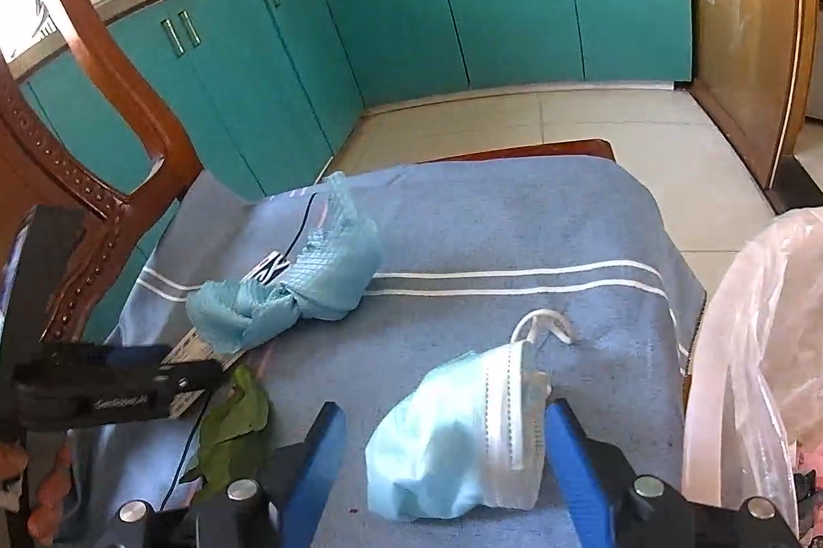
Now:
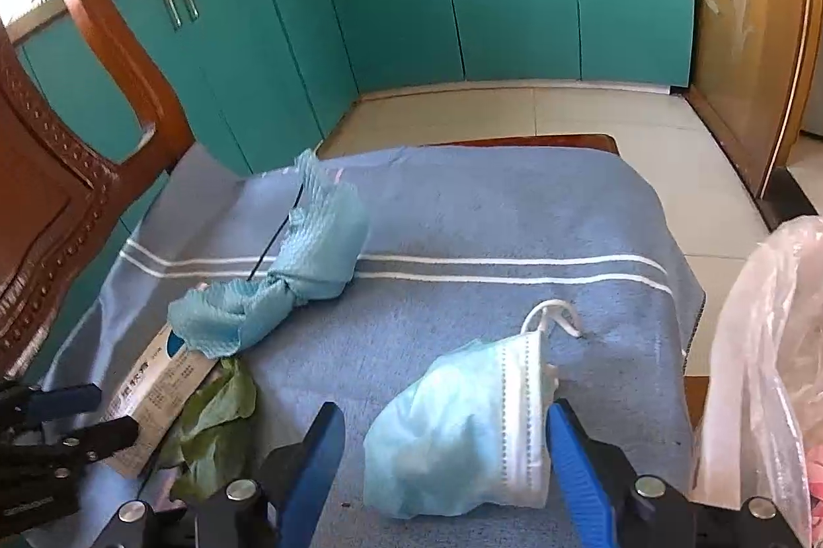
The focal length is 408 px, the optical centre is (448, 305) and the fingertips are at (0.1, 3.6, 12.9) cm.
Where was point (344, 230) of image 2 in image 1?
[356, 259]
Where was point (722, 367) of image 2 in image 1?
[707, 368]
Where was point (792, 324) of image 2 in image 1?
[786, 320]
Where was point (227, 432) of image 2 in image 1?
[240, 445]
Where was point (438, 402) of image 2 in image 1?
[431, 411]
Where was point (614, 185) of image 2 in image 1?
[609, 191]
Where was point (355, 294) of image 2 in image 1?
[361, 313]
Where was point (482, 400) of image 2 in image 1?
[469, 408]
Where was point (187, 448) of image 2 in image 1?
[205, 461]
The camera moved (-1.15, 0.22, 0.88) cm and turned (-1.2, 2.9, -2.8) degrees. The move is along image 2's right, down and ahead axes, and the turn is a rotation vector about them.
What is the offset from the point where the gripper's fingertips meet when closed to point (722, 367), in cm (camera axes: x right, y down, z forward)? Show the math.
Match in image 1: (707, 368)
Lens distortion: too large to triangulate
Depth by eye: about 11.2 cm
Right of the camera: about 9.1 cm
Down from the camera: about 2.1 cm
Offset = (right, down, depth) - fingertips = (9.1, 2.1, 11.2) - (0.1, 3.6, 12.9) = (9.0, -1.5, -1.7) cm
Would closing now pinch that exact spot? no
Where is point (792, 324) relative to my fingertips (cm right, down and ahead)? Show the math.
Match in image 1: (786, 320)
Lens distortion: too large to triangulate
Depth by eye: about 13.5 cm
Right of the camera: about 15.5 cm
Down from the camera: about 0.9 cm
Offset = (right, down, depth) - fingertips = (15.5, 0.9, 13.5) - (0.1, 3.6, 12.9) = (15.4, -2.7, 0.6) cm
Would closing now pinch that exact spot? no
